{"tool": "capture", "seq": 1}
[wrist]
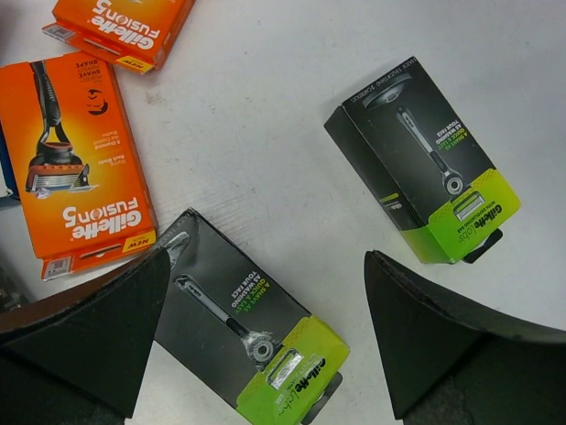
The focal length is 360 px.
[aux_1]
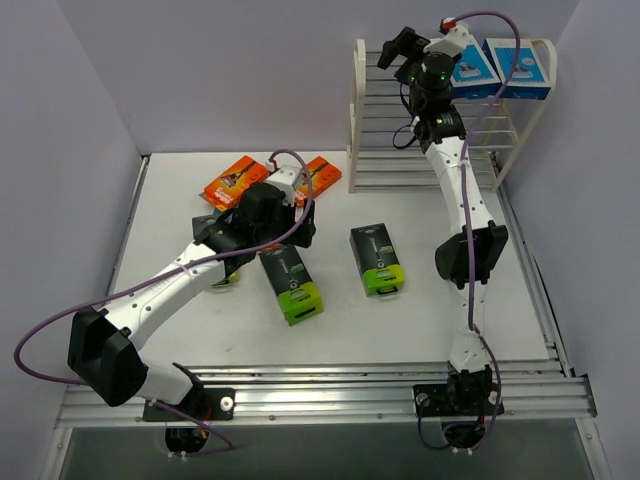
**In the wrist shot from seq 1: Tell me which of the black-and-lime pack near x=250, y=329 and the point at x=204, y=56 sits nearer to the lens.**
the black-and-lime pack near x=250, y=329

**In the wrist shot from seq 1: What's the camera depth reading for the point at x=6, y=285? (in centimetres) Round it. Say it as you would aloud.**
twenty-nine centimetres

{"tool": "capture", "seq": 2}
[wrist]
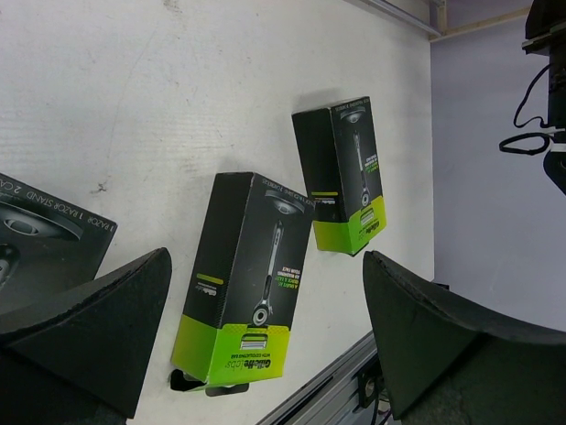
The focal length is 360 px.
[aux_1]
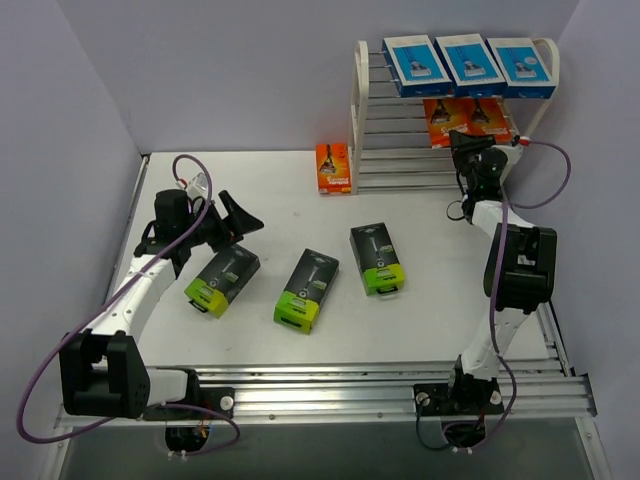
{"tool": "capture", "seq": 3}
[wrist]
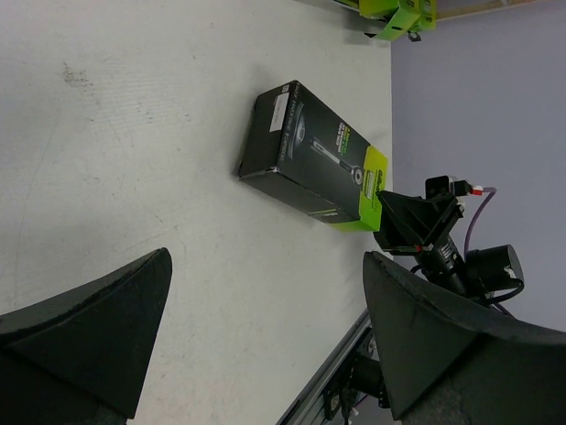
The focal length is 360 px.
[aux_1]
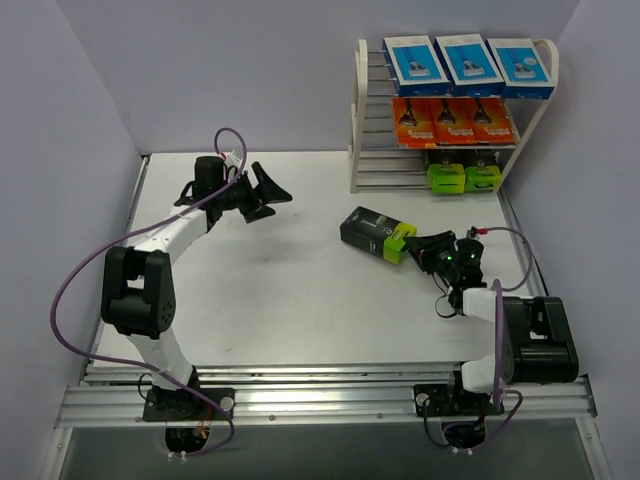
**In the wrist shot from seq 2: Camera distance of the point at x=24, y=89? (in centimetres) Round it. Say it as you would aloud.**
twenty-three centimetres

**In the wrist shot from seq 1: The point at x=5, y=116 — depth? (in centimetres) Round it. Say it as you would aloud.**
thirty-one centimetres

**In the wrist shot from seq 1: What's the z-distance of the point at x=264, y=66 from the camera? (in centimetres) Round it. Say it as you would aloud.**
thirty-eight centimetres

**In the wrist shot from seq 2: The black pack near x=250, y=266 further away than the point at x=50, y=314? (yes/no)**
yes

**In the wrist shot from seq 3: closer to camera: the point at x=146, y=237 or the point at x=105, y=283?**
the point at x=105, y=283

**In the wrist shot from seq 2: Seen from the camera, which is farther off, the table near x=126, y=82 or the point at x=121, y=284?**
the table near x=126, y=82

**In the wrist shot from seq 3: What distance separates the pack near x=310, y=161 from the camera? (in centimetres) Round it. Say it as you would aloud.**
thirty-five centimetres

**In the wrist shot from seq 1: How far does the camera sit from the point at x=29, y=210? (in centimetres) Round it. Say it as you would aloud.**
thirty centimetres

